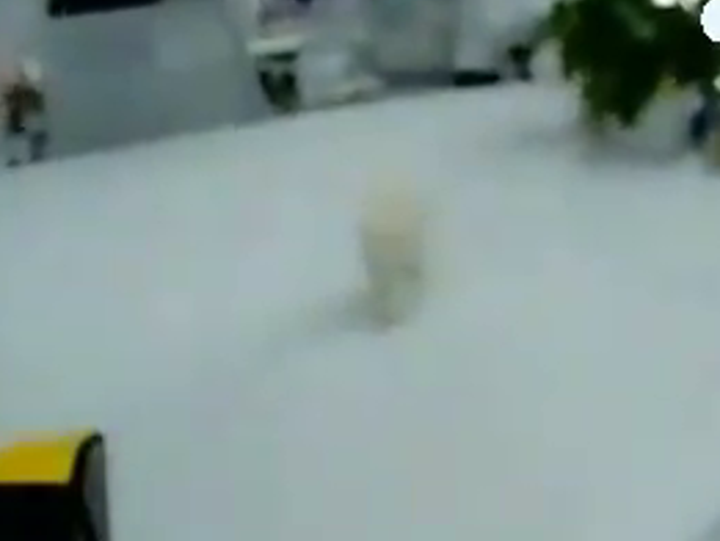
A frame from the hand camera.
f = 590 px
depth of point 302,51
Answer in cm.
279.9 centimetres
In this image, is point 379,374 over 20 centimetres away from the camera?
yes
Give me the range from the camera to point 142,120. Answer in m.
1.045 metres
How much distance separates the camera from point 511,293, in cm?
48.1 centimetres
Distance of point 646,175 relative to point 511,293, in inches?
15.7 inches
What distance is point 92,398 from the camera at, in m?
0.372 metres
